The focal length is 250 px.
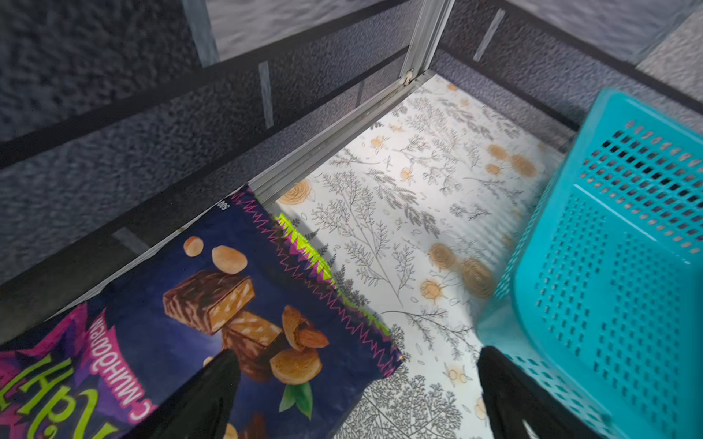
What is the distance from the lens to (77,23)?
0.416 ft

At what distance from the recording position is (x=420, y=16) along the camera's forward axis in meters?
0.404

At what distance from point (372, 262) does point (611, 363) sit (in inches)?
9.67

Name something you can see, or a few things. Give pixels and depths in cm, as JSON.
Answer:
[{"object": "snack bag", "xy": [190, 303], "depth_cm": 15.3}]

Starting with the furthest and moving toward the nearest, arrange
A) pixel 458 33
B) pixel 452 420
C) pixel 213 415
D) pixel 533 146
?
pixel 458 33
pixel 533 146
pixel 452 420
pixel 213 415

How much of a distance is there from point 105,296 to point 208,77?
162mm

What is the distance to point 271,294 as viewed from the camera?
0.567 feet

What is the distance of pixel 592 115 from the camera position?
0.252 meters

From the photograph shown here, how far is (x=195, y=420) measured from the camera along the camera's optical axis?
7.4cm

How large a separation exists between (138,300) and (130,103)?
0.397ft

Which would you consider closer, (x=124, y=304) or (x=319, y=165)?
(x=124, y=304)

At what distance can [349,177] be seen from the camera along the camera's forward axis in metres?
0.288

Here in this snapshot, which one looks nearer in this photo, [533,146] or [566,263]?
[566,263]

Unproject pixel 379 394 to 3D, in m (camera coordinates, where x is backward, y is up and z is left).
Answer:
(-0.192, -0.129, -0.019)

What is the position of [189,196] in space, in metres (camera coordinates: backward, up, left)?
(-0.251, 0.020, 0.169)

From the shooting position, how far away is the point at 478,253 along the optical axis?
26.9cm

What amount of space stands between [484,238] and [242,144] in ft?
0.935

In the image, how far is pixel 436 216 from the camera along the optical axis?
284 mm
